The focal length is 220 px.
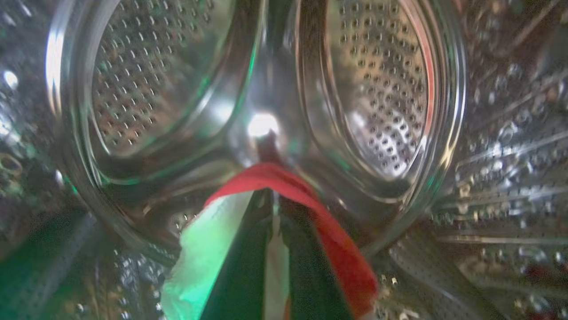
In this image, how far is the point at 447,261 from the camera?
216 millimetres

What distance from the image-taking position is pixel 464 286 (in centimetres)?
19.5

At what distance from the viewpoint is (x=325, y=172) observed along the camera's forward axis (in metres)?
0.287
